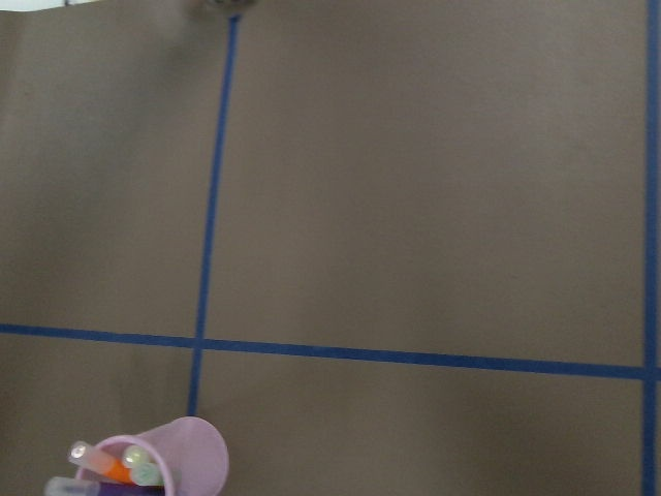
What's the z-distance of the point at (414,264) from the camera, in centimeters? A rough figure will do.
43cm

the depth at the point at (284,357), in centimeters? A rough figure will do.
45cm

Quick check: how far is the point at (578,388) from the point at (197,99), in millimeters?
457mm

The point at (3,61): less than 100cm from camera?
yes

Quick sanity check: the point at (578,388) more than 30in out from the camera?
no

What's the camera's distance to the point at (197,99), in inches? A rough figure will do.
20in

